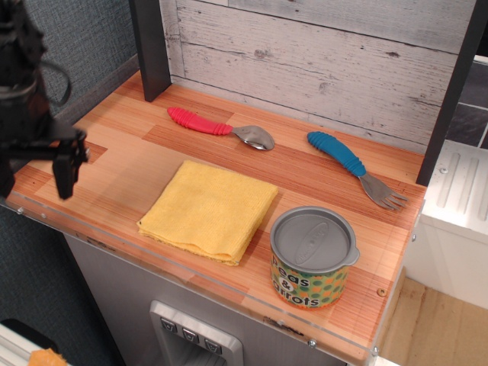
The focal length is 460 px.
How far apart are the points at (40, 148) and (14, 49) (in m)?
0.093
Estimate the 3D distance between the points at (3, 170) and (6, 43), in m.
0.126
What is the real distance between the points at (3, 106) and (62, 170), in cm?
6.8
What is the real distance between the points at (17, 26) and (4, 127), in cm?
8.8
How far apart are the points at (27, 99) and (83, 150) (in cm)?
6.1
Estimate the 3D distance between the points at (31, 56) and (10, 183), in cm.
13.4
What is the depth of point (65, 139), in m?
0.379
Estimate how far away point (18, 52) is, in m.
0.337
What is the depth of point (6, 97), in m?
0.338
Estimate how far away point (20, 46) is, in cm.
32.5
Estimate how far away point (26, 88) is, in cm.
34.5
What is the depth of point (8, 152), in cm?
38.8
